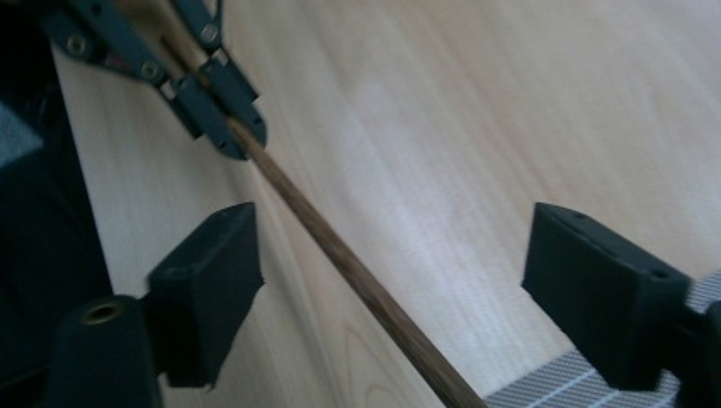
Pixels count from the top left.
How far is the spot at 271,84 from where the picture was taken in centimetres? 22.5 cm
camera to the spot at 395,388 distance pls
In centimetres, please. 17.4 cm
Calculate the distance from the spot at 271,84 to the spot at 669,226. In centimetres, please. 24.3 cm
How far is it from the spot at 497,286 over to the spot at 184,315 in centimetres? 16.5 cm
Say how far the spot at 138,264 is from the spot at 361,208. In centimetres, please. 11.8 cm
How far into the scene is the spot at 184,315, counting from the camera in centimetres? 6.3 cm
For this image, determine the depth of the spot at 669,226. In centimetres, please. 20.5 cm
